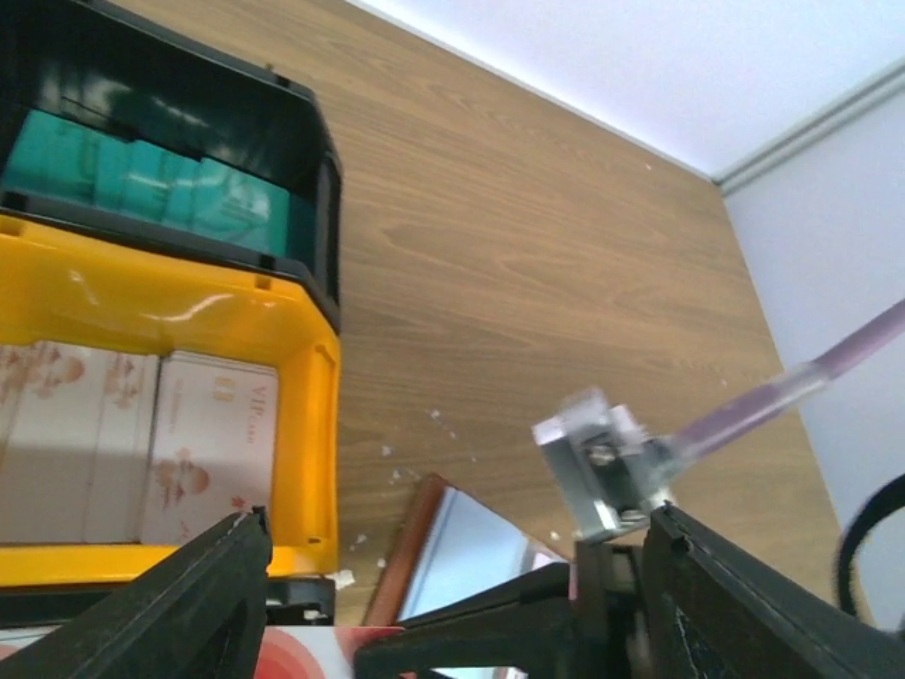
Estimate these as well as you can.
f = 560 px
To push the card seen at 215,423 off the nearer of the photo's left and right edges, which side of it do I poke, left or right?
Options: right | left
right
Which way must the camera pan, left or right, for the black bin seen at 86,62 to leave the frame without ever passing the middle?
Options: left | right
right
